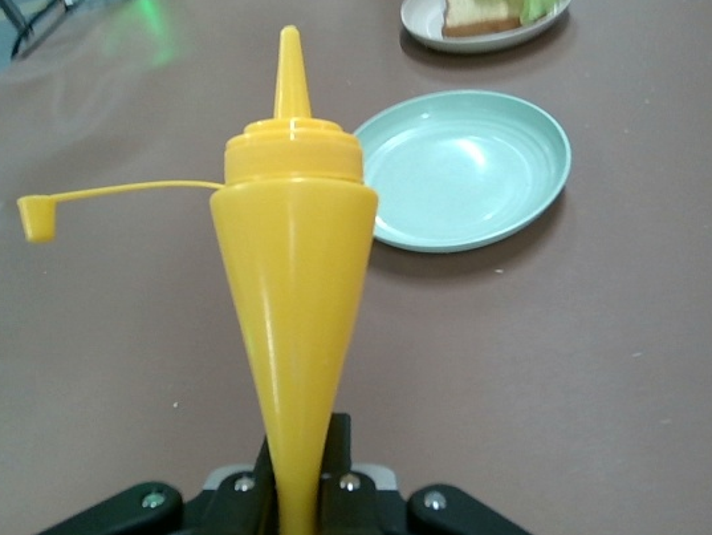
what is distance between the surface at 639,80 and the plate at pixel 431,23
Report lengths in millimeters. roughly 253 mm
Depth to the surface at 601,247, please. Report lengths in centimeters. roughly 37.8 cm
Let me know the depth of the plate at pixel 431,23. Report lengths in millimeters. roughly 622 mm
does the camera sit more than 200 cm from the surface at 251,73 no
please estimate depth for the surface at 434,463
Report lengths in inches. roughly 12.1 in
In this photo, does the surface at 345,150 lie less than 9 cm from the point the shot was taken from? no
